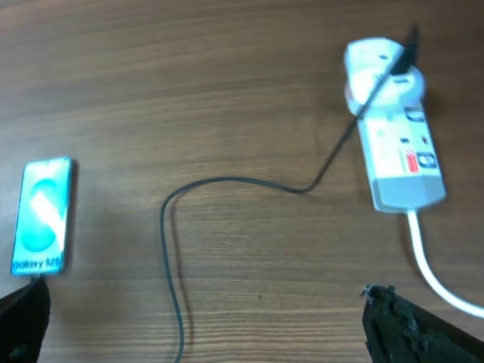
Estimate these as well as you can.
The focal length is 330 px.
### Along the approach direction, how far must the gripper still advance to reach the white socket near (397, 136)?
Roughly 26.5 cm.

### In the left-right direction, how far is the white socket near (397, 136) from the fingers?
20.1 cm to the right.

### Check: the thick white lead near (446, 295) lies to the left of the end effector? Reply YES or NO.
NO.

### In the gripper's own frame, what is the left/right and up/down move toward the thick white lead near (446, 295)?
22.4 cm to the right, 15.5 cm down.

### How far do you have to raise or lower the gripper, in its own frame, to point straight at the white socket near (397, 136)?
3.0 cm down.

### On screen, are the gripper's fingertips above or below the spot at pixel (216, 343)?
Above.

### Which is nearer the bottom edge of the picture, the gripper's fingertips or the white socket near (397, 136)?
The gripper's fingertips.

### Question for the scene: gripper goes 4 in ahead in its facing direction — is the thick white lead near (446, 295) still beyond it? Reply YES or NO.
YES.

